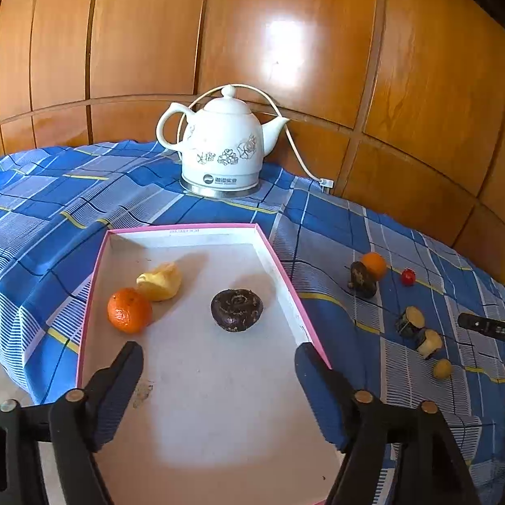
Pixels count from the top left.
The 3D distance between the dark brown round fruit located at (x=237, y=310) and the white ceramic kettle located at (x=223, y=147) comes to 11.0 inches.
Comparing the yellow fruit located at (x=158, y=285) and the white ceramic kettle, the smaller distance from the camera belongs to the yellow fruit.
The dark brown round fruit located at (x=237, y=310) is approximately 1.8 inches in width.
